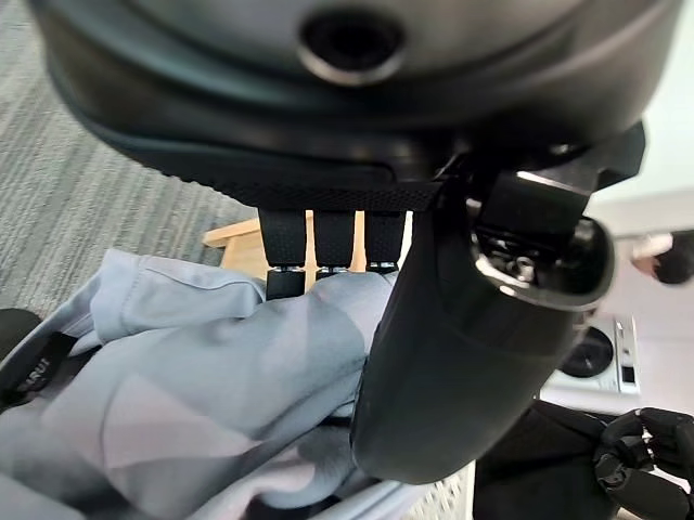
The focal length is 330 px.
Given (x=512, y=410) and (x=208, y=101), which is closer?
(x=208, y=101)

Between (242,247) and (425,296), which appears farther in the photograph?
(242,247)

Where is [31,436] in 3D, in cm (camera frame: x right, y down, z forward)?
(-10.8, 5.3, 10.5)

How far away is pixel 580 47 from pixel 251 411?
99mm

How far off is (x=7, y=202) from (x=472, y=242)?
0.711 meters

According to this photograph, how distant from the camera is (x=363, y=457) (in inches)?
3.47

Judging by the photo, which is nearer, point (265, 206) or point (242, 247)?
point (265, 206)

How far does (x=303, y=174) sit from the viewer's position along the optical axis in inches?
2.41

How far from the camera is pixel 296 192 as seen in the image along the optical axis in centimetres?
7.8

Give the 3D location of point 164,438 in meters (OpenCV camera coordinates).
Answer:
(-0.054, 0.045, 0.090)

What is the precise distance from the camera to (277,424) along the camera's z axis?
0.090 m

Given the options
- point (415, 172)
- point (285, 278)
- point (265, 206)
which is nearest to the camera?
point (415, 172)

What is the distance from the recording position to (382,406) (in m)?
0.081

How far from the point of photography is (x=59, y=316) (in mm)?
156

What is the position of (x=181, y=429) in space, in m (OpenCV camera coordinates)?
(-0.049, 0.043, 0.089)

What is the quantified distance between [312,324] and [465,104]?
0.069 meters

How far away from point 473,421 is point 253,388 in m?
0.057

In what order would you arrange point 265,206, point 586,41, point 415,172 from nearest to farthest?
point 586,41
point 415,172
point 265,206

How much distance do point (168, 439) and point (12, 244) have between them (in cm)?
62.6

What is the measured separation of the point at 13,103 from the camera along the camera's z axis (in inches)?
19.74

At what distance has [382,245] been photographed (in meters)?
0.132

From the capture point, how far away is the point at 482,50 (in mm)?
42
